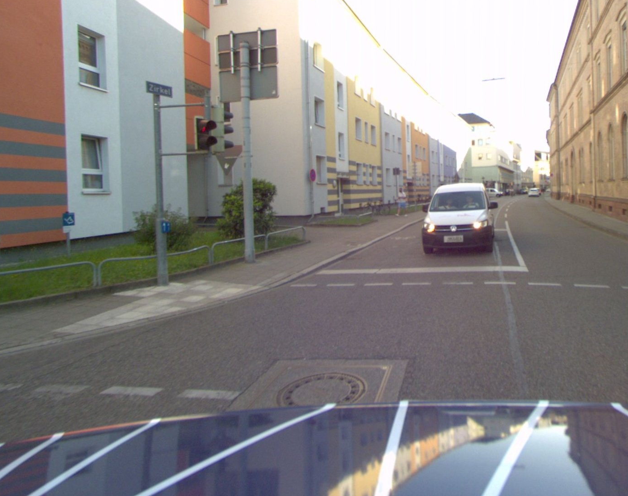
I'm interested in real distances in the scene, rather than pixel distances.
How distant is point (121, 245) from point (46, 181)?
289cm

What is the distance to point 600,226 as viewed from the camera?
1477 centimetres

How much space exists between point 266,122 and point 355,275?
11706mm

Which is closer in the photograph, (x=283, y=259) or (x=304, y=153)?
(x=283, y=259)

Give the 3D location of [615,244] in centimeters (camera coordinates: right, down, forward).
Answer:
(921, 0, 1107)

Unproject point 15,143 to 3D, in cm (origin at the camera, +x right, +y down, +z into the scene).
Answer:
(-619, -233, 1035)

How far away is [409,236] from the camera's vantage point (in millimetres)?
15577

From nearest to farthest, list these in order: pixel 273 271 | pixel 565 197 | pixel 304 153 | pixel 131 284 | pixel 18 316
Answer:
pixel 18 316 < pixel 131 284 < pixel 273 271 < pixel 304 153 < pixel 565 197

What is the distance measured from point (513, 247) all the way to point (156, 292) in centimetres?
863

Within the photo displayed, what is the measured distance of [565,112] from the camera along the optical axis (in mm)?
37803

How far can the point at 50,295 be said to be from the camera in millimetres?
7808

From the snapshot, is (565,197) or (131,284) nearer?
(131,284)

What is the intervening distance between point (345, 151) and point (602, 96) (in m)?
14.8

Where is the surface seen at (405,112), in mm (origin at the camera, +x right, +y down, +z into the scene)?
(8509, -12328, 35889)

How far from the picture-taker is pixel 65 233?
11.1 meters

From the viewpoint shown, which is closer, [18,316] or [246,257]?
[18,316]

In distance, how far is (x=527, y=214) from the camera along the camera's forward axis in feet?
75.6

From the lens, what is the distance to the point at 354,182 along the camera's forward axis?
79.1 ft

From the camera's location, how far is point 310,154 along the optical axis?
18.7 meters

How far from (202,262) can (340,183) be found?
566 inches

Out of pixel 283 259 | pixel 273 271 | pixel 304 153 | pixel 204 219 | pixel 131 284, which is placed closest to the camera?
pixel 131 284

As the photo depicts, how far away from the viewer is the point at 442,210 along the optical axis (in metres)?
11.8

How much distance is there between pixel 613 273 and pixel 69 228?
476 inches
